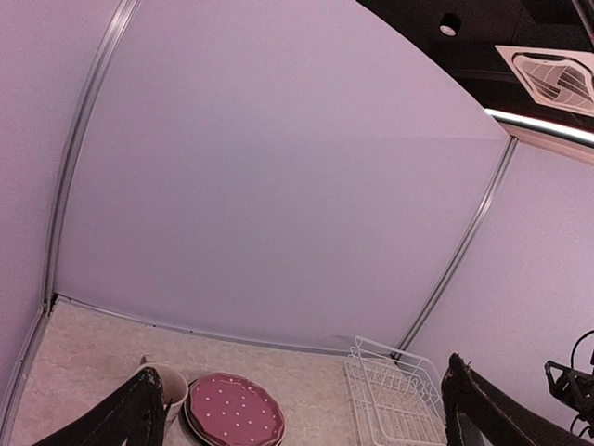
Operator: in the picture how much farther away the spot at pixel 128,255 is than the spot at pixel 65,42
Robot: 37.5 centimeters.
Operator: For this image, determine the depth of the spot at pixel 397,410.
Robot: 83.6 centimeters.
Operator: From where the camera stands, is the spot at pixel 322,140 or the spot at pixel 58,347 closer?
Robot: The spot at pixel 58,347.
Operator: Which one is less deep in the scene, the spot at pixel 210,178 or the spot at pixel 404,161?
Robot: The spot at pixel 210,178.
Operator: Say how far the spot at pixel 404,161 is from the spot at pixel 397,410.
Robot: 72.4 centimeters.
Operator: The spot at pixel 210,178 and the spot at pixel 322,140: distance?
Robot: 27.4 centimeters.
